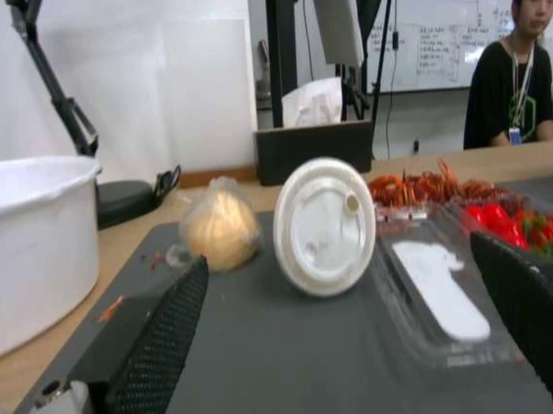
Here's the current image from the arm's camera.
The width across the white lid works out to 8.6 cm.
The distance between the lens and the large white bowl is 24.4 cm.
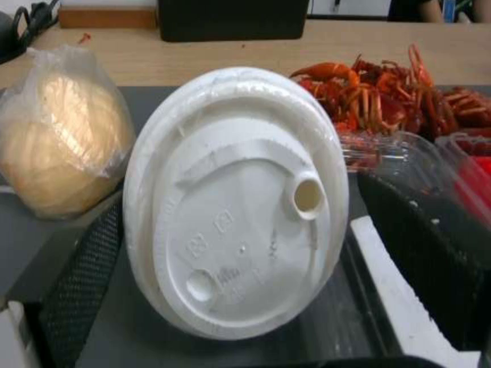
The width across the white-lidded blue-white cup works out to 8.2 cm.
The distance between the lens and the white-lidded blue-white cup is 9.1 cm.
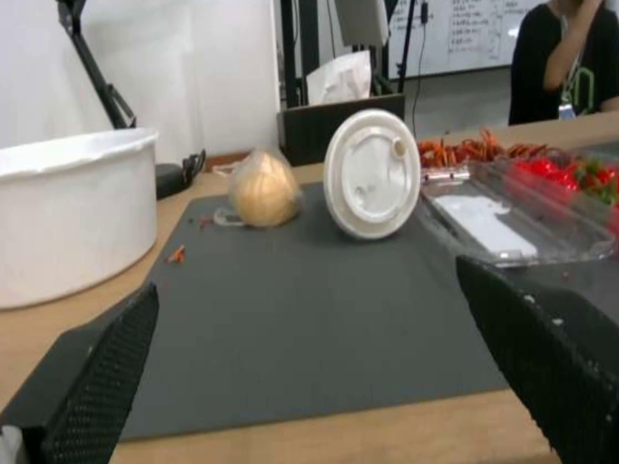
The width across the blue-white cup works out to 8.7 cm.
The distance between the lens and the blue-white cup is 32.1 cm.
